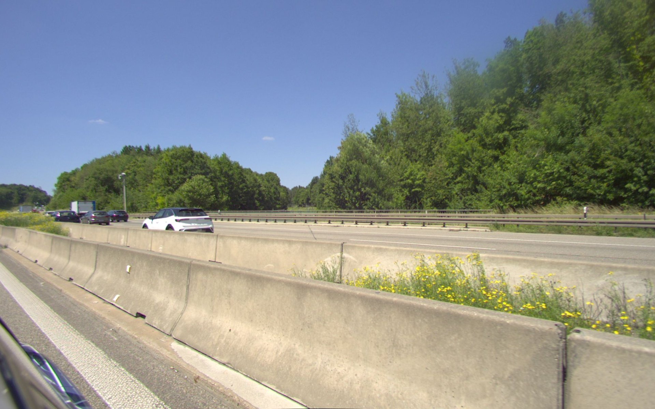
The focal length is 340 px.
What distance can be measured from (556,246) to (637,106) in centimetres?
1597

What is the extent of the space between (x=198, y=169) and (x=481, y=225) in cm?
4852

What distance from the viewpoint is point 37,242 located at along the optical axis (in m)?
9.88

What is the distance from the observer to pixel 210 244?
24.7ft

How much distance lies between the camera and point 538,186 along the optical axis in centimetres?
2552

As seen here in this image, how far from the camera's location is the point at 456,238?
14807mm

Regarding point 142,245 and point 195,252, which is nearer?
point 195,252

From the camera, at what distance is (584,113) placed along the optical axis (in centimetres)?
2383

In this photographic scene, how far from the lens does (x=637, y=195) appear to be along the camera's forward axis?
19.7 metres

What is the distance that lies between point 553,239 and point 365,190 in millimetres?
19748

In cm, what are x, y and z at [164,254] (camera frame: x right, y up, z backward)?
(-419, -133, -906)

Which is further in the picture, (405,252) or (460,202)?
(460,202)

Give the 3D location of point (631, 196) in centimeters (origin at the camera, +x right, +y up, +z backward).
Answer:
(1936, 44, -2128)

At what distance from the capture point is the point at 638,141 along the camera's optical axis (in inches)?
905

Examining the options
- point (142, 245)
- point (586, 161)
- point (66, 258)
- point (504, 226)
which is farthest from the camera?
point (586, 161)

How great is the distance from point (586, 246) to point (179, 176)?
181 ft

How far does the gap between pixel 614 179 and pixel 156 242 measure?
25151 millimetres

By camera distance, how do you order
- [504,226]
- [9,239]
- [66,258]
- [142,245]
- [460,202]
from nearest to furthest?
1. [66,258]
2. [142,245]
3. [9,239]
4. [504,226]
5. [460,202]

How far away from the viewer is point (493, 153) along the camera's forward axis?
2979 centimetres

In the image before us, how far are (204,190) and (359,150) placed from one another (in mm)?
27463

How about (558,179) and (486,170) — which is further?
(486,170)

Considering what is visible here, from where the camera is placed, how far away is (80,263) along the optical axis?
7.01 metres

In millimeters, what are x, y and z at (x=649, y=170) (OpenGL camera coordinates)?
(18862, 1866, -19637)
